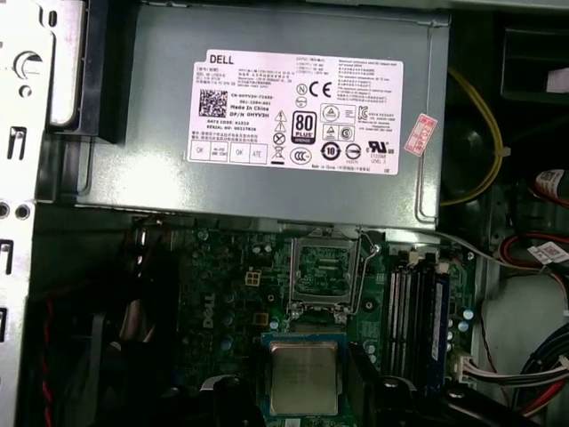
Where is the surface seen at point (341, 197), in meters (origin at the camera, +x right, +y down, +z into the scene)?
(0.021, -0.008, 0.129)

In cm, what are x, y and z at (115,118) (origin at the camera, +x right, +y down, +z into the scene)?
(-6.2, -3.6, 12.7)

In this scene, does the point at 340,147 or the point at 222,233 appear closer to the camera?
the point at 340,147

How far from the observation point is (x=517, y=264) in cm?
24.7

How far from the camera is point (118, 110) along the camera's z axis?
0.423 ft

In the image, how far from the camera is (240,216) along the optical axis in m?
0.13

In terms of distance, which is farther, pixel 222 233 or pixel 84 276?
pixel 222 233

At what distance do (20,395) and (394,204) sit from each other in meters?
0.14

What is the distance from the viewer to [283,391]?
151mm

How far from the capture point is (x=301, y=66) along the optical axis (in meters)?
0.13

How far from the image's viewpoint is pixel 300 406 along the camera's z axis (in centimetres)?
15.2

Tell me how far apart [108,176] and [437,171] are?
12.2 centimetres

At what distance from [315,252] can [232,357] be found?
4.04 inches

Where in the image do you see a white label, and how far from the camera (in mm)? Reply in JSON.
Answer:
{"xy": [267, 124], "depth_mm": 129}

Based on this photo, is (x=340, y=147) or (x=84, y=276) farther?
(x=84, y=276)

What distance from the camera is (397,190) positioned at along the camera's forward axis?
0.13 metres

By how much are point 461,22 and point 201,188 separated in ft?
0.39

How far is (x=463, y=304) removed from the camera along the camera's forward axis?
0.27 metres
